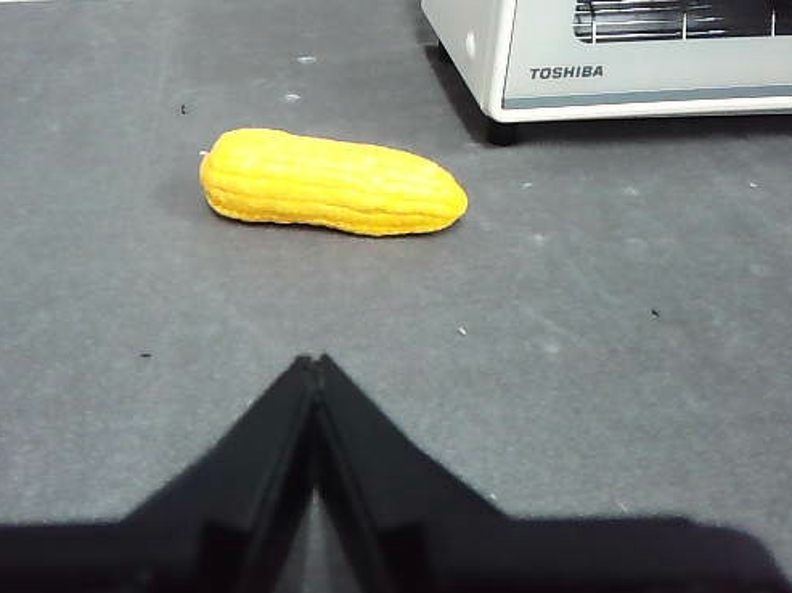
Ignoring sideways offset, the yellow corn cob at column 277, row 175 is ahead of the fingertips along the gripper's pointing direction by 24 cm.
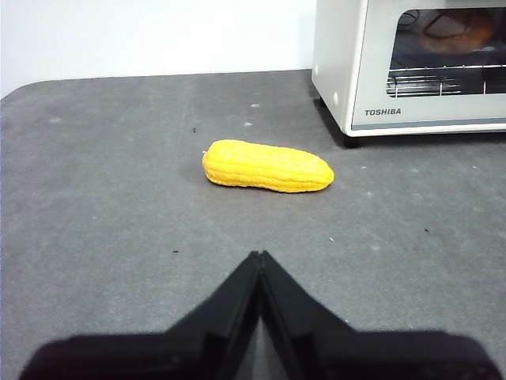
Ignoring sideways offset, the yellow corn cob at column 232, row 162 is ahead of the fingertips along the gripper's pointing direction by 24 cm.
